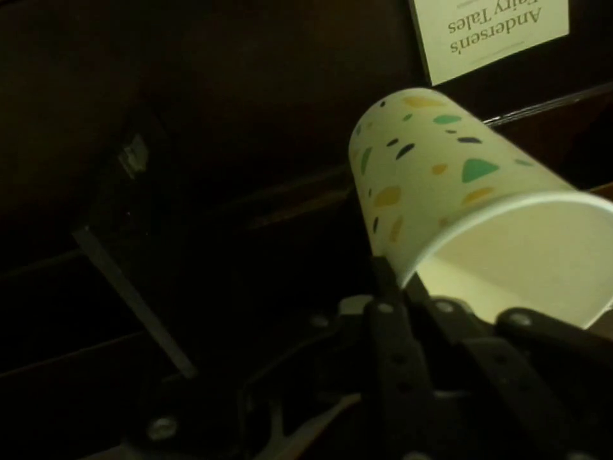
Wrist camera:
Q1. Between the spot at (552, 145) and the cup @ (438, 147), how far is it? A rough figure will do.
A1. 402 mm.

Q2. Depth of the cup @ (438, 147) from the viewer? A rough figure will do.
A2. 172 mm.

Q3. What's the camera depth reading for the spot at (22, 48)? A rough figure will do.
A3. 385 mm.

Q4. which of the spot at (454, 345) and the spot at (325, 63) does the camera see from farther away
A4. The spot at (325, 63).

